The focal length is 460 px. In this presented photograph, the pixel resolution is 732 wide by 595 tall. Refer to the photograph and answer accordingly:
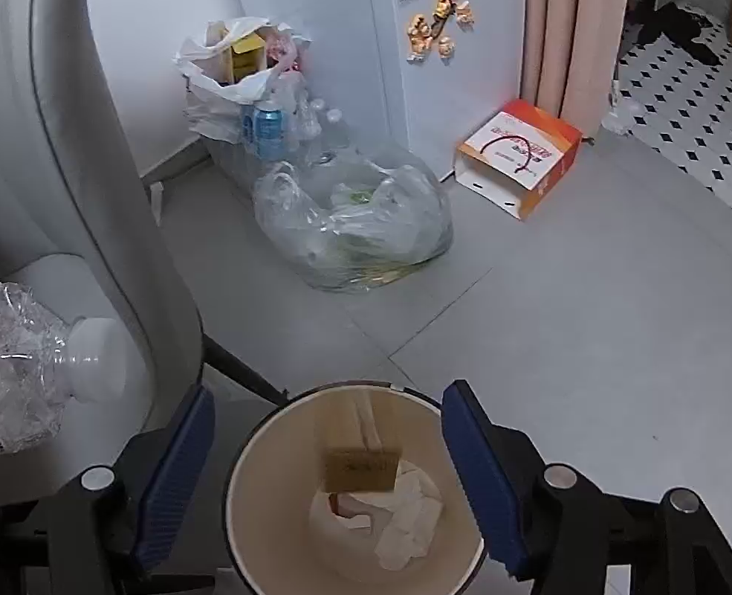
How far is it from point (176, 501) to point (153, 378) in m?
0.380

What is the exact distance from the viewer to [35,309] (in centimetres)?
13.6

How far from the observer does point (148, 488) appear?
7.4 centimetres

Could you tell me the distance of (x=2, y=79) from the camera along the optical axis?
329mm

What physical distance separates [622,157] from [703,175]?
0.916 ft

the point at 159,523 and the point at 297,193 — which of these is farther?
the point at 297,193

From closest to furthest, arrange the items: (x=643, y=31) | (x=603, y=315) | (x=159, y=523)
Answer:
(x=159, y=523), (x=603, y=315), (x=643, y=31)

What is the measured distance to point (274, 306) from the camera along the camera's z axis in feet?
3.167

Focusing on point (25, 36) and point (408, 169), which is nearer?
point (25, 36)

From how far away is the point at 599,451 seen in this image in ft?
2.409

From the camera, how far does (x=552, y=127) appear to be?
1.004 m

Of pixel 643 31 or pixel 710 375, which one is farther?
pixel 643 31

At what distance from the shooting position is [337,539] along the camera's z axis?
55.1 centimetres

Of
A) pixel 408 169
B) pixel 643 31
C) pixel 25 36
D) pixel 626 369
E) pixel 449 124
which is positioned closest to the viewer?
pixel 25 36

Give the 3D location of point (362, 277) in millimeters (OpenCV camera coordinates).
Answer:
(-7, -42, 936)

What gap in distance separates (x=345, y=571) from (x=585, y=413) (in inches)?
20.40

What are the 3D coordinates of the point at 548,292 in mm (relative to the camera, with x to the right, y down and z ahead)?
(385, -6, 907)

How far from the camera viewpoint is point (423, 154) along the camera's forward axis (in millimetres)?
941

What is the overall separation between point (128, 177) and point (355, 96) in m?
0.690

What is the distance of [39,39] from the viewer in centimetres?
18.6

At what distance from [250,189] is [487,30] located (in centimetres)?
66.9

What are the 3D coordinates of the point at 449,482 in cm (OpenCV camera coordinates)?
(10.3, 22.3, 51.6)

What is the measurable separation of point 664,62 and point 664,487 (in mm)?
1508
